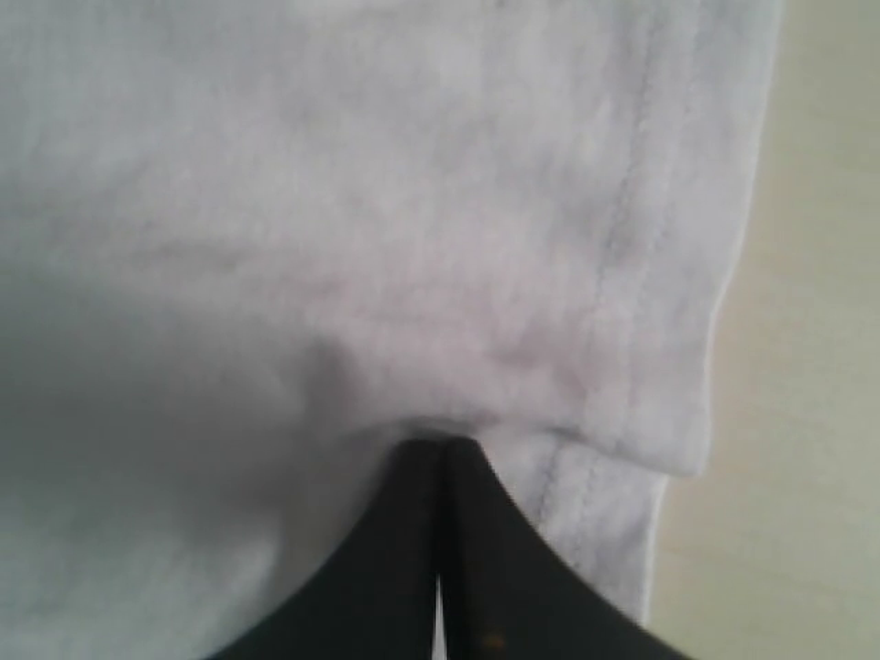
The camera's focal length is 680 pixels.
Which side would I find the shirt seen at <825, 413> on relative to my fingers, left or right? Right.
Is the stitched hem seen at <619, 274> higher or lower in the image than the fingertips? Higher.
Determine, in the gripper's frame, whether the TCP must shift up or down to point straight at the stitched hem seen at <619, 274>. Up.
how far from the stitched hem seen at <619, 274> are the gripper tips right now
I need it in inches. 1.9 inches.
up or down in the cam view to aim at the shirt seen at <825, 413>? Up.
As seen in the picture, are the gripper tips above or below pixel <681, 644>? Above.
